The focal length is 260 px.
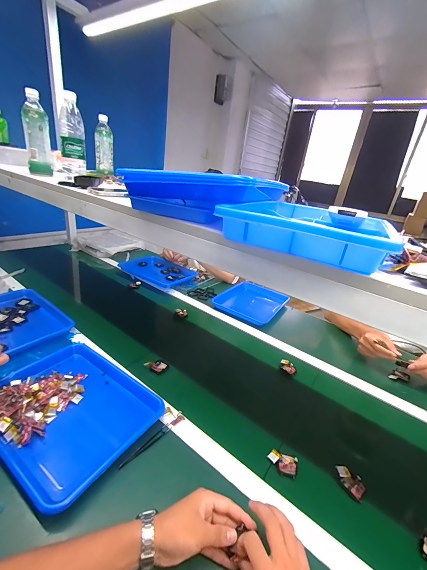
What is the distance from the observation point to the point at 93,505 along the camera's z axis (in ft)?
1.365

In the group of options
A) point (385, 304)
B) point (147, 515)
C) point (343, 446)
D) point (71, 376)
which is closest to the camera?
point (385, 304)

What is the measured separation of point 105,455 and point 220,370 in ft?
1.524

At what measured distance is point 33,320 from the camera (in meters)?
0.801

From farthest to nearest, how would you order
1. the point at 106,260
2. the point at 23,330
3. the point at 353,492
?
the point at 106,260 > the point at 23,330 > the point at 353,492

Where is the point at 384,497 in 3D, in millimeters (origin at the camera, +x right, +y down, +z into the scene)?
(592, 735, 887)

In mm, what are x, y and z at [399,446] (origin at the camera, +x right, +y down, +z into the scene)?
(659, 570, 907)

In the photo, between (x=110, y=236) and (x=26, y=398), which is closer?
(x=26, y=398)

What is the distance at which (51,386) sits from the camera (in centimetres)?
54.8

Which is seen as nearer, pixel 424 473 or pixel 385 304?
pixel 385 304

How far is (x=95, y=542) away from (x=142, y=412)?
217 millimetres

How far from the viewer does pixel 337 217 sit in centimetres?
37.1

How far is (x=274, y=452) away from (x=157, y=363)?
0.352 meters

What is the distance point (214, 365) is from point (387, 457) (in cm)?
71.2

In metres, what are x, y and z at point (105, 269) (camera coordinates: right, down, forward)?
(-0.584, -0.087, 1.392)

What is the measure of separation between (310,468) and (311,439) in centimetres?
70.5

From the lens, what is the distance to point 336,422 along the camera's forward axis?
1.055 m

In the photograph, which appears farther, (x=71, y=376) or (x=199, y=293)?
(x=199, y=293)

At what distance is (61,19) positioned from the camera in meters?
1.093

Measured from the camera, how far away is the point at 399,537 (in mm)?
411

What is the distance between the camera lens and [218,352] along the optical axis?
0.871m

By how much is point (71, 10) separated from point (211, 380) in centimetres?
157.8

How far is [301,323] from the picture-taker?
40.98 inches
